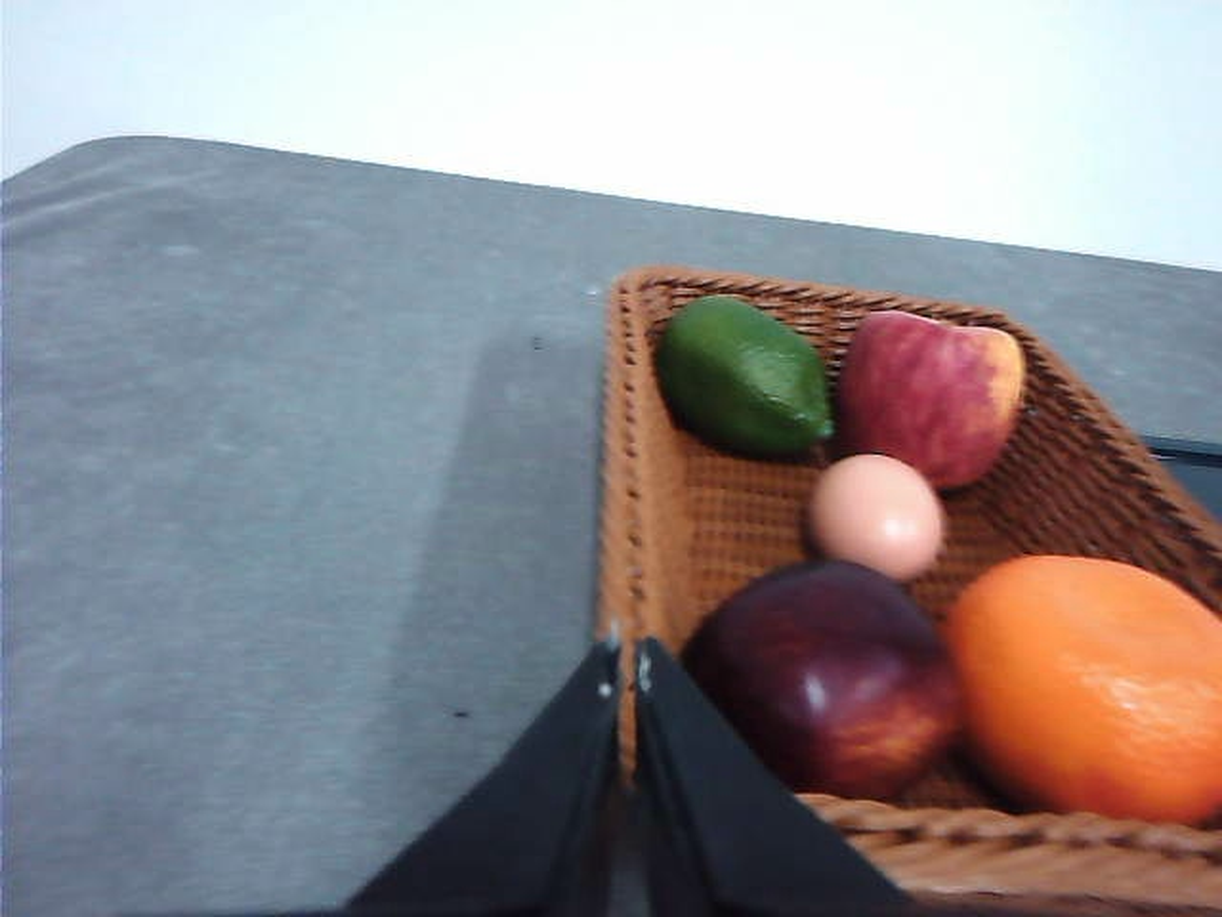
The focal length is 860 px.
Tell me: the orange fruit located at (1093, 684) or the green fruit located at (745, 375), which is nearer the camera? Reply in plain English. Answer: Pretty sure it's the orange fruit.
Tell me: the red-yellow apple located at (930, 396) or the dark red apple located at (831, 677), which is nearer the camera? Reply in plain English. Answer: Pretty sure it's the dark red apple.
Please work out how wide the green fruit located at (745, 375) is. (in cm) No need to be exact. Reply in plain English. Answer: 6 centimetres or so.
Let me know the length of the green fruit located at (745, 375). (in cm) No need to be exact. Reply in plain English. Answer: It's 8 centimetres long.
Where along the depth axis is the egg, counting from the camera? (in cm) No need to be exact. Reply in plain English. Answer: Somewhere near 29 centimetres.
